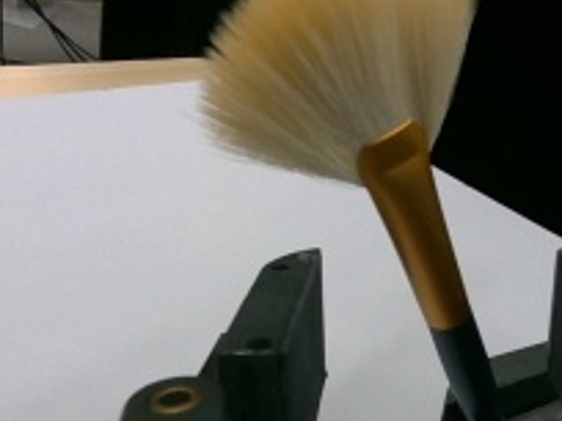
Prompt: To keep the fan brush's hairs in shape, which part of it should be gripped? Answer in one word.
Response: Handle

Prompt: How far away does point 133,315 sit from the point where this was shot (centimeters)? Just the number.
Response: 30.3

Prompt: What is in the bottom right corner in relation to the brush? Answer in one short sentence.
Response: A dark gripper jaw is next to the lower end of the brush.

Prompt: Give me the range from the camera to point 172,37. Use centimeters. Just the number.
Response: 142.7

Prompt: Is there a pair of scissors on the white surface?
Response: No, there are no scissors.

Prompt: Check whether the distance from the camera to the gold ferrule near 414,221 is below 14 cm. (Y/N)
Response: Y

